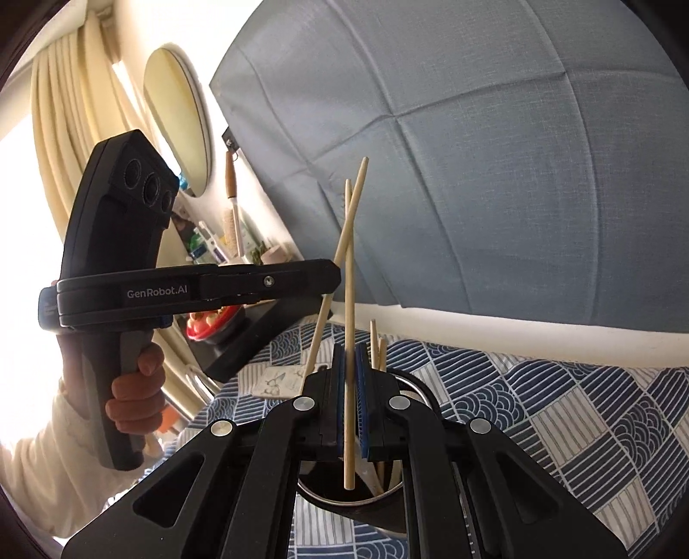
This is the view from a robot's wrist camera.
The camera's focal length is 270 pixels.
Which sits in front relative to the camera, the point at (x=541, y=272) or the point at (x=399, y=428)? Answer in JSON.
Answer:
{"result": "point at (x=399, y=428)"}
So how far away from us is the point at (x=165, y=204) in this picture, in millimeters? No need to be exact. Answer in JSON.
Answer:
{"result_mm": 149}
Is the point at (x=439, y=286) in front of the point at (x=381, y=100), as seen from the camera? Answer in JSON.
Answer:
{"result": false}
Where along the depth axis is the point at (x=372, y=100), counting from the camera, in millimeters? No need to be exact. Answer in JSON.
Answer:
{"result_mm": 264}
Report the depth value at the point at (x=147, y=195). (Unit: millimeters) No need to be exact. Answer in JSON.
Answer:
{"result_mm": 122}
